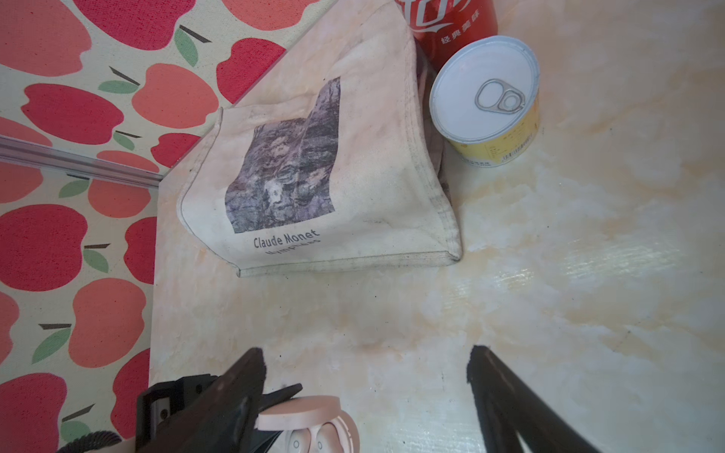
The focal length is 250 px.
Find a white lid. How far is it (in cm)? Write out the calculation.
Location: (494, 60)
Opposite edges: (452, 56), (516, 123)
Apparent size = √((516 - 452)² + (123 - 56)²) = 93 px
Physical size ≈ 7.0 cm
Distance = focal length × physical size / apparent size = 250 × 7.0 / 93 = 18.8 cm
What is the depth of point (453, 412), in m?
0.23
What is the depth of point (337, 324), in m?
0.31
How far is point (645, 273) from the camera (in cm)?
17.2
